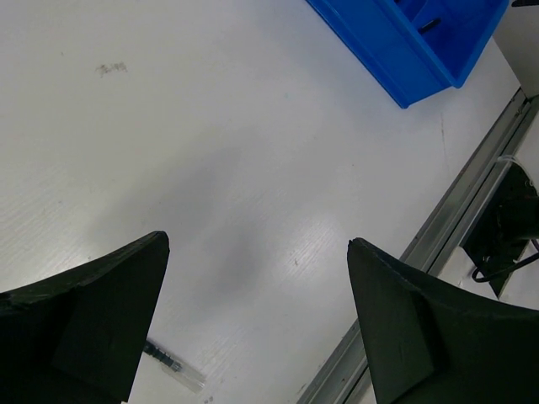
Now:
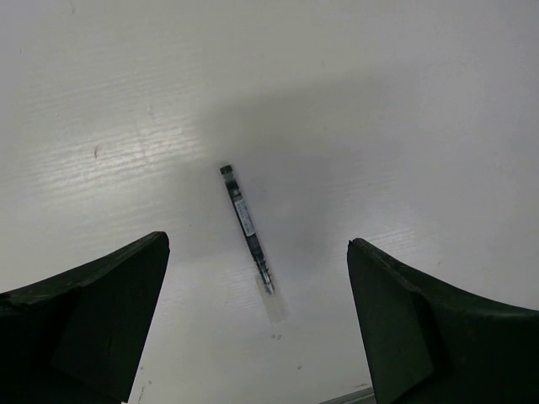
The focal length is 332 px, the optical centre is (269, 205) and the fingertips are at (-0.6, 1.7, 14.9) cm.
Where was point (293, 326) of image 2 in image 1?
[218, 384]
